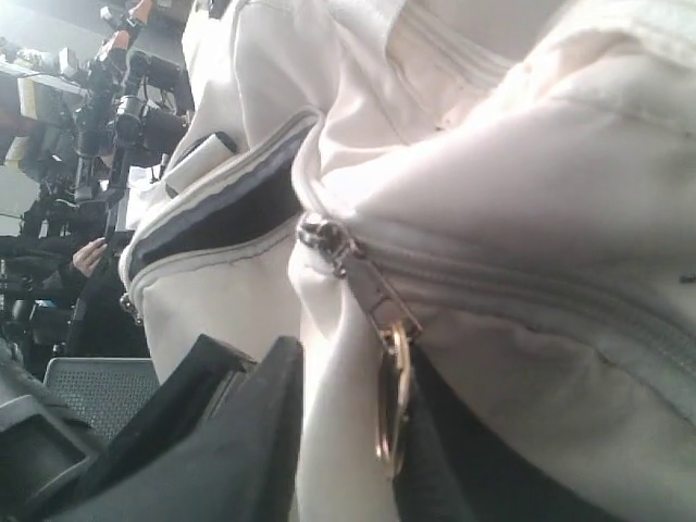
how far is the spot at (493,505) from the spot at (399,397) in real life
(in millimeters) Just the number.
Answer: 36
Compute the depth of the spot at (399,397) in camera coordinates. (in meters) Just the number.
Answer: 0.098
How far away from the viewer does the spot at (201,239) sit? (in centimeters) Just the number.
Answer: 27.4
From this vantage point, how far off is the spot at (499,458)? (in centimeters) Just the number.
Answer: 7.5
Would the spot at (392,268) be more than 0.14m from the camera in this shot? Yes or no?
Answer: no
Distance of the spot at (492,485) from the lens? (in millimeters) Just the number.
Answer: 68
